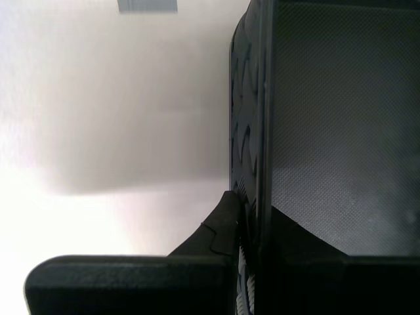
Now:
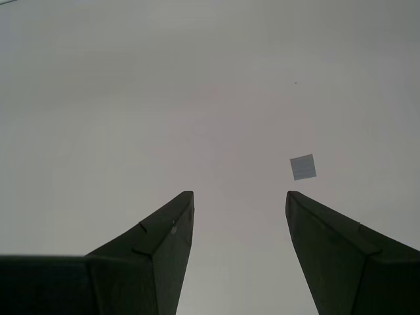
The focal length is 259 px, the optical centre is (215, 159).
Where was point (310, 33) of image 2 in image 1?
out of view
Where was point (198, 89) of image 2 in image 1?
out of view
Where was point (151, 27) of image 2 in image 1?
out of view
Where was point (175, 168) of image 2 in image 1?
out of view
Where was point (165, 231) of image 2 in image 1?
on the gripper
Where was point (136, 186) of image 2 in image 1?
out of view
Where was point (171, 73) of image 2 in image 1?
out of view
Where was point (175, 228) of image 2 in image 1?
on the gripper
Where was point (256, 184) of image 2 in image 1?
out of view
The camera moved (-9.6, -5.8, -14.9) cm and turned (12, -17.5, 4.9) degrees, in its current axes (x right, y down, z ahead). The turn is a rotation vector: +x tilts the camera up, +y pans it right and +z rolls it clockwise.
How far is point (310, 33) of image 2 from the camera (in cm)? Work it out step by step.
Same point in image 1: out of view, so can't triangulate
Depth ~ 27.4 cm
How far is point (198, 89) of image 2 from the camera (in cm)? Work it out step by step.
Same point in image 1: out of view, so can't triangulate
Depth ~ 29.0 cm
